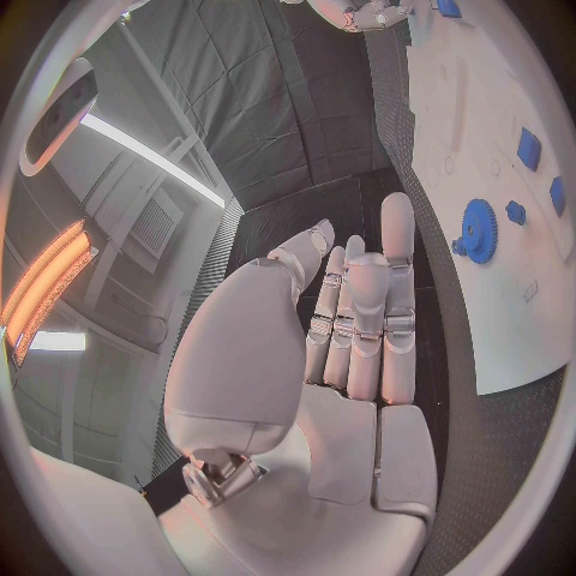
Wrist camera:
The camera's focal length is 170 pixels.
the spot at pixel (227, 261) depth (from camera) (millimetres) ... 1290
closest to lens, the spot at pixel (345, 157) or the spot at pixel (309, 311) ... spot at pixel (309, 311)
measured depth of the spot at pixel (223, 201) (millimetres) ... 1906
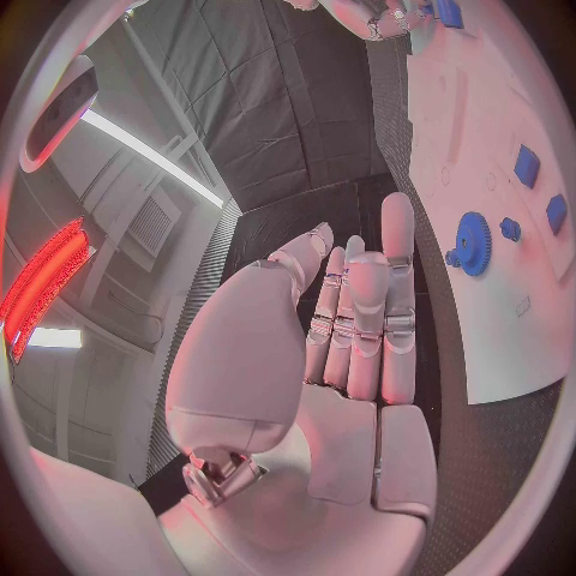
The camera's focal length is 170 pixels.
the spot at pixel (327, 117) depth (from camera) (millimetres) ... 767
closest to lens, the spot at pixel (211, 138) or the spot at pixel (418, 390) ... spot at pixel (418, 390)
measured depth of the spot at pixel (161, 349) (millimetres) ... 1216
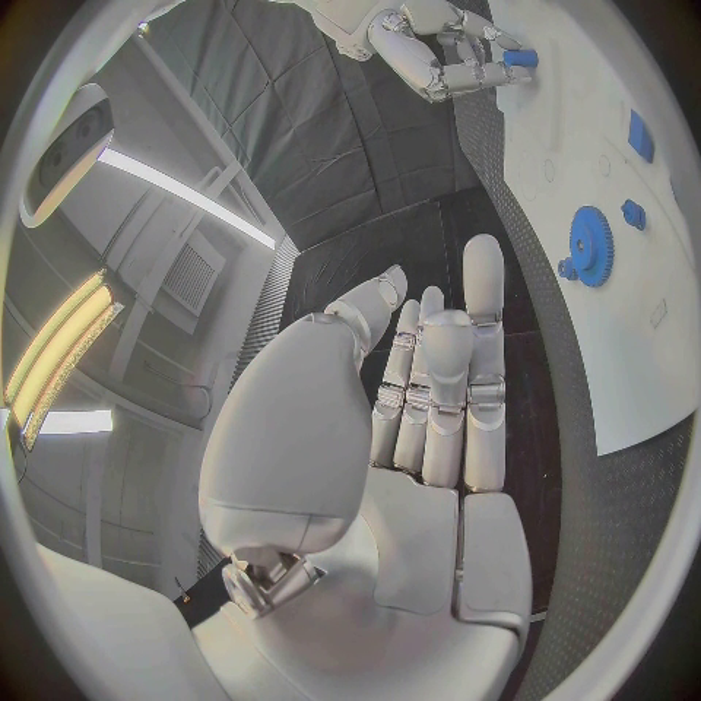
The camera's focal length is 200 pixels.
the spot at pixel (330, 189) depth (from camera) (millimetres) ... 1045
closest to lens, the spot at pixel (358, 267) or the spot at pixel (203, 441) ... spot at pixel (358, 267)
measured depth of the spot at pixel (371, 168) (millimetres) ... 921
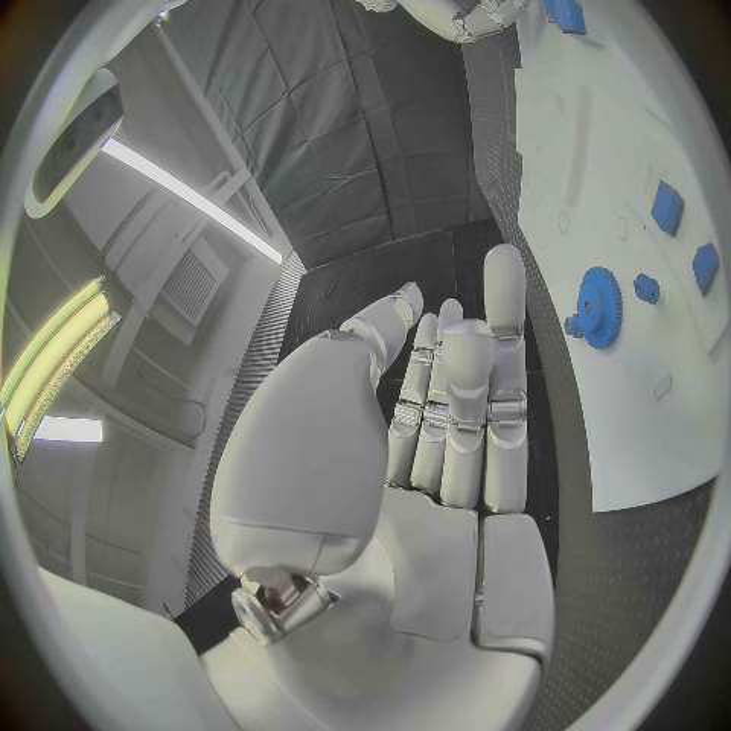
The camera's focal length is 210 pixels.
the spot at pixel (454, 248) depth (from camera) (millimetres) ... 962
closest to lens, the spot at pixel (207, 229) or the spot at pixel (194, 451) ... spot at pixel (194, 451)
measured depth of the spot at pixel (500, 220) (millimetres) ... 378
